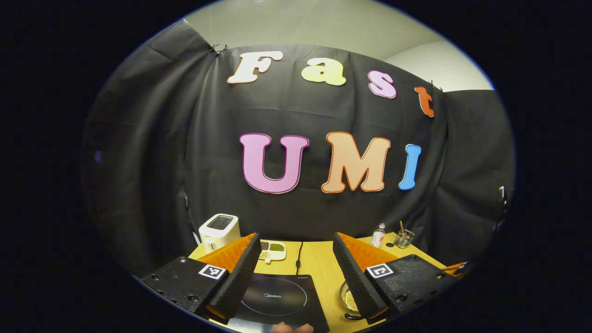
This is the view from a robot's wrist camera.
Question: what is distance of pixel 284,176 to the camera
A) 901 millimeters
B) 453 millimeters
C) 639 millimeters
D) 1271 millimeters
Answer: C)

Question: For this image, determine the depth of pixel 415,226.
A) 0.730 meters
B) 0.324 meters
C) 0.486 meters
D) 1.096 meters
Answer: A)

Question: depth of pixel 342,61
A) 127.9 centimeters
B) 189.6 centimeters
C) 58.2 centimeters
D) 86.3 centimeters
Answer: C)

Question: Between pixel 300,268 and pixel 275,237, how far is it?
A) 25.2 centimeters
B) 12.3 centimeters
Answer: A)

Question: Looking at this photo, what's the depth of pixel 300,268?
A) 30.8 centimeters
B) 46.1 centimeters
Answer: B)

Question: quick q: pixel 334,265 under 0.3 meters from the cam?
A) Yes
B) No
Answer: B)

